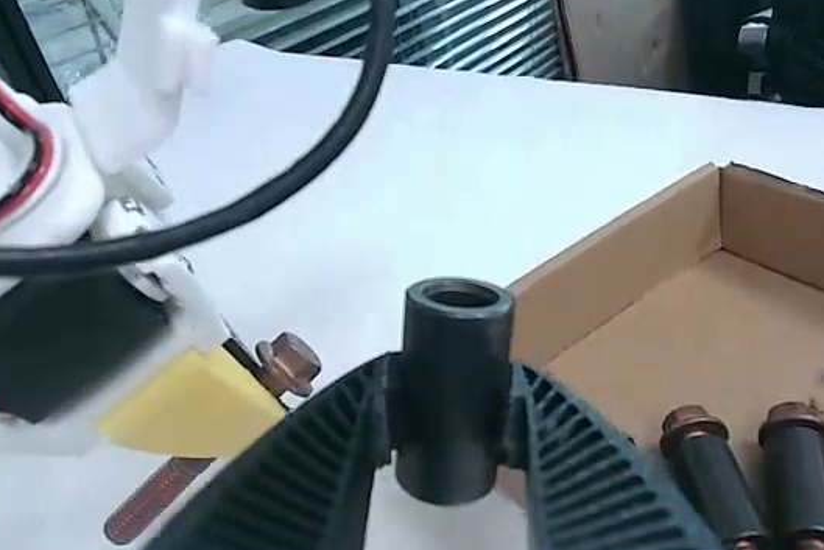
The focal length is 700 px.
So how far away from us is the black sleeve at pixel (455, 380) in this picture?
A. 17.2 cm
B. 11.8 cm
B. 11.8 cm
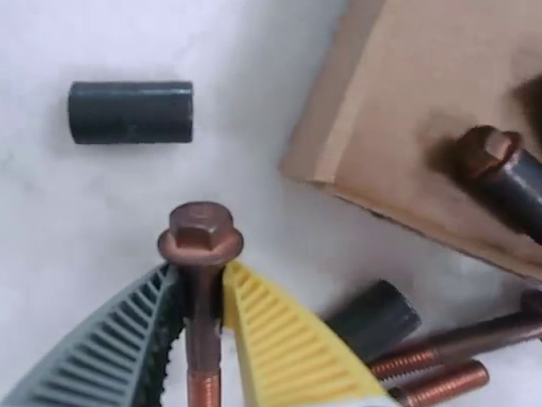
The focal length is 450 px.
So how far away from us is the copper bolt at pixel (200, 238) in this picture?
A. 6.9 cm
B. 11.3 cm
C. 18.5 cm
B. 11.3 cm
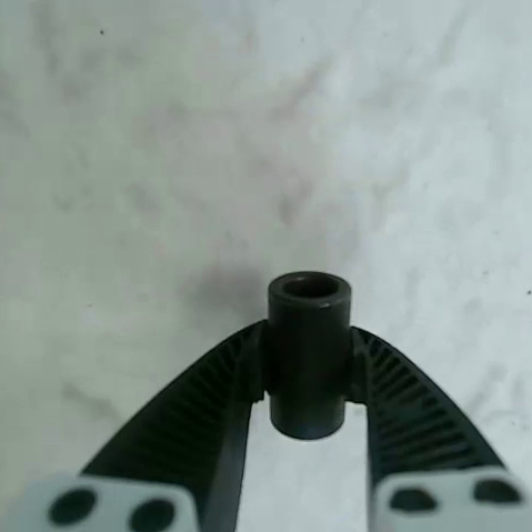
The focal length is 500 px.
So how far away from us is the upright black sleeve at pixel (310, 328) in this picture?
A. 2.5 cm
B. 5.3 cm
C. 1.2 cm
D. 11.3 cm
D. 11.3 cm
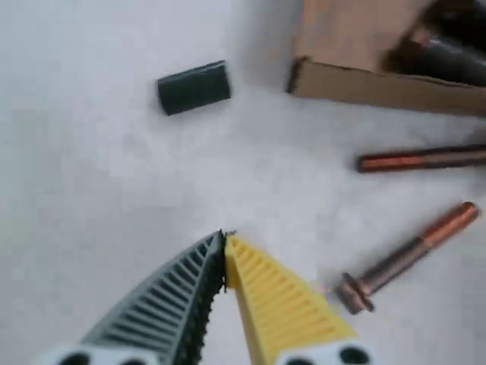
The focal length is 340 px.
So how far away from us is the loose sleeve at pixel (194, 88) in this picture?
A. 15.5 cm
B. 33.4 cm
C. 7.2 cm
A. 15.5 cm
